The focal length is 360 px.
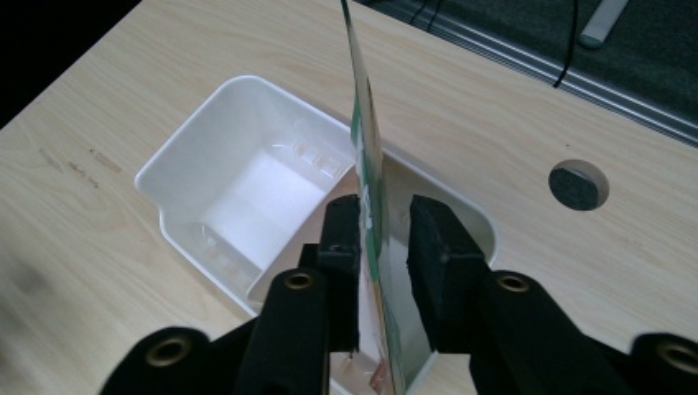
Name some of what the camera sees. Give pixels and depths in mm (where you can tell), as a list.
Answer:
- tray [204,106]: 271 mm
- packet [367,165]

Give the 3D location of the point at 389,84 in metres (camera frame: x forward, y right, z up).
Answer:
(0.370, 0.042, 0.116)

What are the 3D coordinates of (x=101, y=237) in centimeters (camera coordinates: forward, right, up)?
(34.6, -24.1, -4.0)

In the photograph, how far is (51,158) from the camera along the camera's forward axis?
385mm

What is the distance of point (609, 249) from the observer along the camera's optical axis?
291 millimetres

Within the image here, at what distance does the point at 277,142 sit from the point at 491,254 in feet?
0.726

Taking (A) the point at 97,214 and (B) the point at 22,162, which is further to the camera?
(B) the point at 22,162

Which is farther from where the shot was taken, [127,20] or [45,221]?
[127,20]

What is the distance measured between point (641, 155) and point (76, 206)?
541 millimetres

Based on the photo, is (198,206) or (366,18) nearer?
(198,206)

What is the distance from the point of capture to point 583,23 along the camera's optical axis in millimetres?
1126

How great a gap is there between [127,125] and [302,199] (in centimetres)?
22.2

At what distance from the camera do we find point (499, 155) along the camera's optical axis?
0.330 meters

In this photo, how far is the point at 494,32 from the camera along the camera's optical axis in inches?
45.38

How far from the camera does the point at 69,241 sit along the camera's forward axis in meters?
0.349

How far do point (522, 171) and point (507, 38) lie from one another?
1014 millimetres

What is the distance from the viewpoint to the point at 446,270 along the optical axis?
0.074m

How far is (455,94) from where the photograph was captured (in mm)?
358
